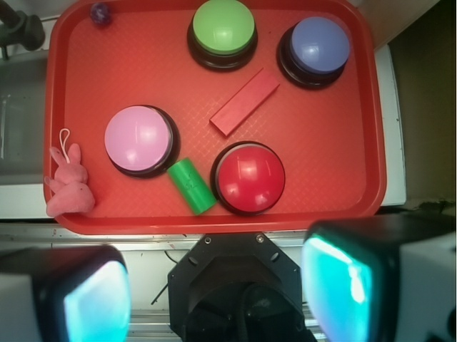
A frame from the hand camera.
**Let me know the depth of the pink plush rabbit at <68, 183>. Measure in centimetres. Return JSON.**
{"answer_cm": 25.6}

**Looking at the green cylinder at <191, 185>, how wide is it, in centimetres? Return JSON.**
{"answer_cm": 2.9}

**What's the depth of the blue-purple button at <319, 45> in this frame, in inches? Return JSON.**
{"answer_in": 10.1}

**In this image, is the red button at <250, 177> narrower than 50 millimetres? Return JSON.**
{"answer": false}

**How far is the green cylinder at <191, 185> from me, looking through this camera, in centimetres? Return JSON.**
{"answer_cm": 26.0}

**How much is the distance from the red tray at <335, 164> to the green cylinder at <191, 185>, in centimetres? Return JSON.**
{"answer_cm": 18.0}

